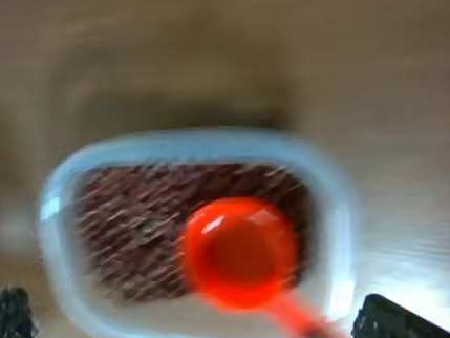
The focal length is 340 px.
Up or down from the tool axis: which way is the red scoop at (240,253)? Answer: It's down in the gripper's frame.
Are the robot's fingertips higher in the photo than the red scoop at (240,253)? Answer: No.
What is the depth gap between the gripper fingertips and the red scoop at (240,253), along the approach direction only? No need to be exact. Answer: Close to 9 cm.
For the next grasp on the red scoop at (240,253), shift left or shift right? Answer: For the red scoop at (240,253), it's right.
